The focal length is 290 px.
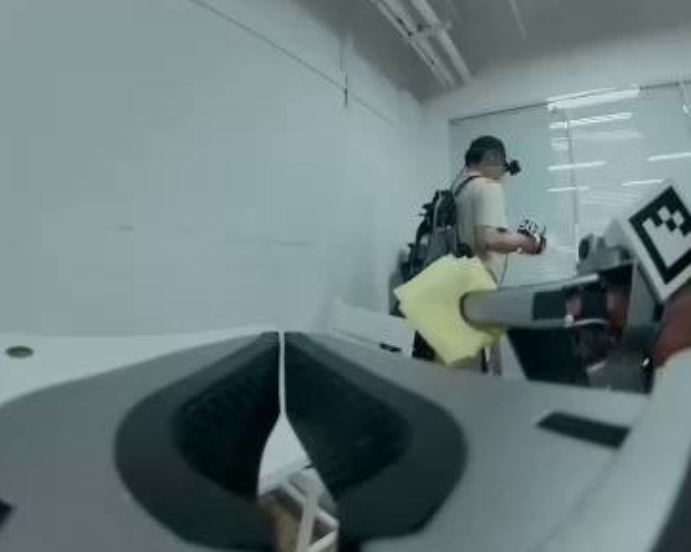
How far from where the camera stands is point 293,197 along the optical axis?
1452 mm

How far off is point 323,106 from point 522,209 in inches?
76.99

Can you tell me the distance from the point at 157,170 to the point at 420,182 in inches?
95.33

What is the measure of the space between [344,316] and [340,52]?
5.826ft

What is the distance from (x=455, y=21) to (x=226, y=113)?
2.570m

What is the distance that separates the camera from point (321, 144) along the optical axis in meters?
1.581

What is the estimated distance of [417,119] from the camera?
2668mm

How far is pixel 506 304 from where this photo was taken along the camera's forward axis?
0.662 ft

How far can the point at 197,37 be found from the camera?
2.821 feet

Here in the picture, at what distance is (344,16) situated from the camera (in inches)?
64.66

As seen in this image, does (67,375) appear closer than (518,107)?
Yes

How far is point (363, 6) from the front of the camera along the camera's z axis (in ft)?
6.009

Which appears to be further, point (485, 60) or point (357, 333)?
point (485, 60)

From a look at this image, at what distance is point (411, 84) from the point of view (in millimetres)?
2559

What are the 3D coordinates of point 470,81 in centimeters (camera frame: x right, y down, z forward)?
(133.8, -182.2, 238.9)

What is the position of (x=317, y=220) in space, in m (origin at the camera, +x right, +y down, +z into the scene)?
(-0.154, -0.312, 1.623)

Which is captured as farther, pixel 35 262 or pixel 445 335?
pixel 35 262

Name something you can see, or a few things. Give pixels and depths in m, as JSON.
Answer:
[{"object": "yellow cloth", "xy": [447, 304], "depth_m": 0.237}]
